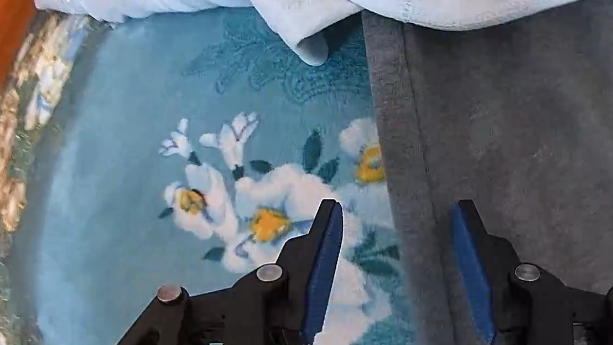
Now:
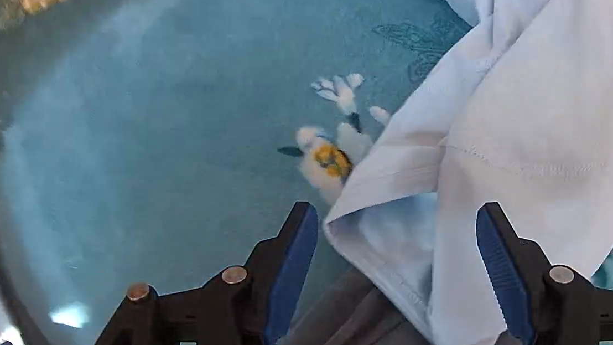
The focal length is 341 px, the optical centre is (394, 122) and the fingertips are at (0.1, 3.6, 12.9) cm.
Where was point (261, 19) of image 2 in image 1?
[121, 126]
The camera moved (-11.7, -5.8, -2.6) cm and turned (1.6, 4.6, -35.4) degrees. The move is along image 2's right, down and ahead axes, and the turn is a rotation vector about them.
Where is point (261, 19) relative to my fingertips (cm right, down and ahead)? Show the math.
In image 1: (121, 126)
Lens distortion: too large to triangulate
Depth by eye ≈ 23.4 cm
Right of the camera ≈ -10.0 cm
Down from the camera ≈ -7.7 cm
From the fingertips = (right, down, depth) - fingertips = (-10.0, -7.7, 23.4) - (0.1, 3.6, 12.9) = (-10.1, -11.3, 10.5) cm
Between the fingers? no
